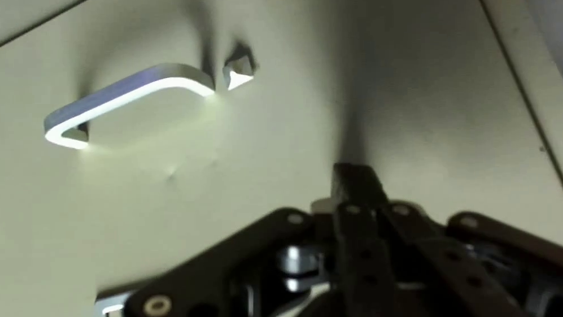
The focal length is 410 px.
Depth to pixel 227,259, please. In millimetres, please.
around 102 millimetres
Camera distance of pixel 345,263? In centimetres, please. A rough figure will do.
around 9 centimetres
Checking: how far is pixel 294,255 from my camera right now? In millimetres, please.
around 118 millimetres
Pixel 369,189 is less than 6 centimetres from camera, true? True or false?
false
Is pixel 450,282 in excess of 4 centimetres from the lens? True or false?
true
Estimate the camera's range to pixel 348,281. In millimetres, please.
around 88 millimetres
